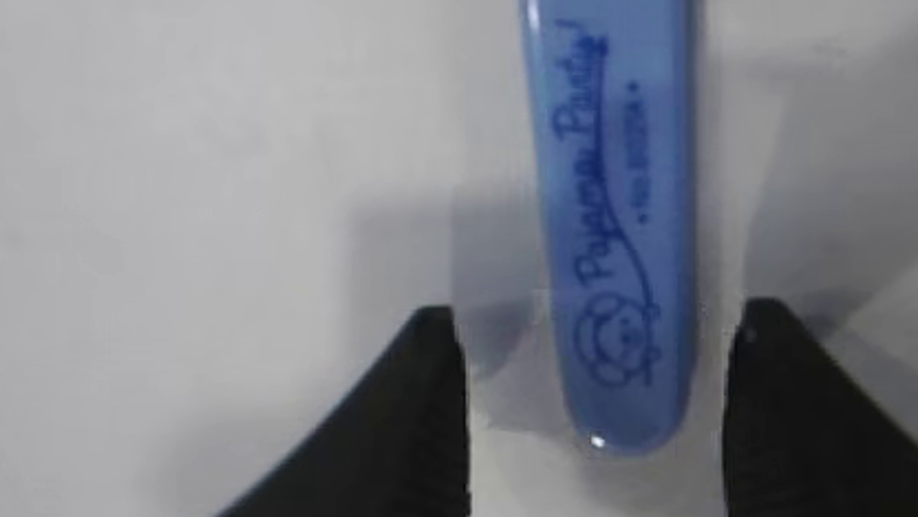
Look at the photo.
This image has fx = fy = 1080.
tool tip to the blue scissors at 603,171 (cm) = 2
